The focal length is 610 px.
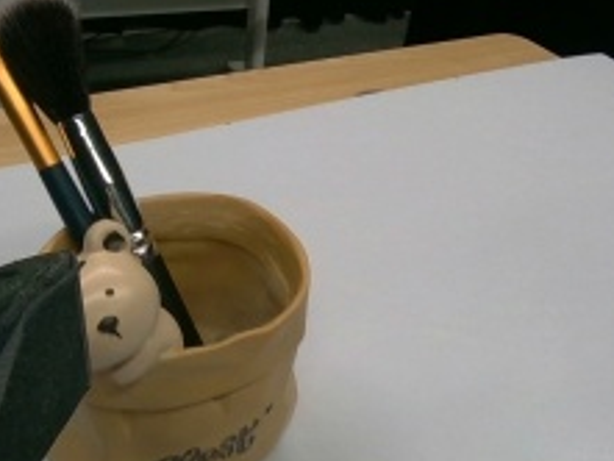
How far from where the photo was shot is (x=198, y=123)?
42.0 centimetres

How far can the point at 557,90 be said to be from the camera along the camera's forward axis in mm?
496

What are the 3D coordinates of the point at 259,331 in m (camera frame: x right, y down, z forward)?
(-0.012, 0.027, 0.159)

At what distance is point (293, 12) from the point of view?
2249 mm

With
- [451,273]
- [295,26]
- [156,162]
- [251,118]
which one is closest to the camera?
[451,273]

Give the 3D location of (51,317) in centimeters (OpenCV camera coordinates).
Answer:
(-3.3, 1.1, 7.8)

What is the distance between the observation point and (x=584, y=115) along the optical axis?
18.36 inches

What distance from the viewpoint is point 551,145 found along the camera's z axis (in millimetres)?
419

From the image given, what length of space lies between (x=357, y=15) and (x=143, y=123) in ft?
7.046

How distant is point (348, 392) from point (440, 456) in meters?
0.042

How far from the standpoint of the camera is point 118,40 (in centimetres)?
203.1

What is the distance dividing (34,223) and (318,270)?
0.453 feet

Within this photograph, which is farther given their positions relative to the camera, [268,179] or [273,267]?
[268,179]

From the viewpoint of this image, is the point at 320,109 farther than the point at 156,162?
Yes

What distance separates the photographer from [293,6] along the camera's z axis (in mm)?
2226

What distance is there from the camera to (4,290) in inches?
2.99

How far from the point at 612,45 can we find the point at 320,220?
117.5 cm

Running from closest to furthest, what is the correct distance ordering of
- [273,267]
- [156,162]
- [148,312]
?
[148,312]
[273,267]
[156,162]

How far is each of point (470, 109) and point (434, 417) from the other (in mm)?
274

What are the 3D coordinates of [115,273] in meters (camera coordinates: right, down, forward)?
(-0.042, 0.010, 0.133)

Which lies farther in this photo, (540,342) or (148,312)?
(540,342)

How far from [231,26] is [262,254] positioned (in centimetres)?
216.6

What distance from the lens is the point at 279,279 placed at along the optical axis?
0.196 m
